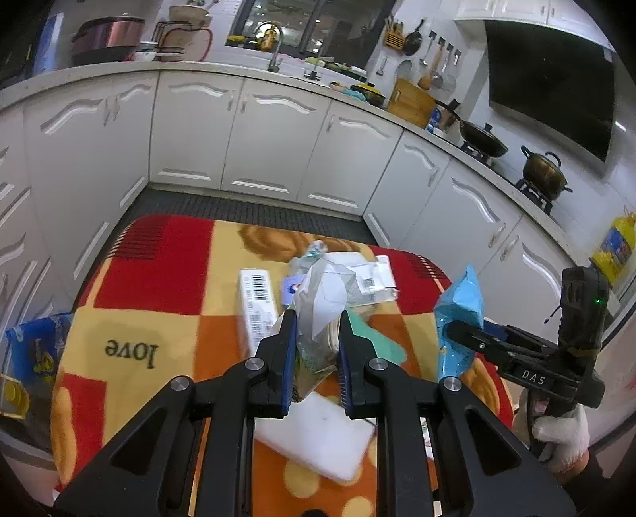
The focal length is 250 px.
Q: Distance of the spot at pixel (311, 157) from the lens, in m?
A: approx. 1.273 m
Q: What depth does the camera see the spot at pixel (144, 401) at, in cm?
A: approx. 14.2 cm
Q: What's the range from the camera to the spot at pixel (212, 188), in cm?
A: approx. 127.6 cm
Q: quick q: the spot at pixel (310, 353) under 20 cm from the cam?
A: yes
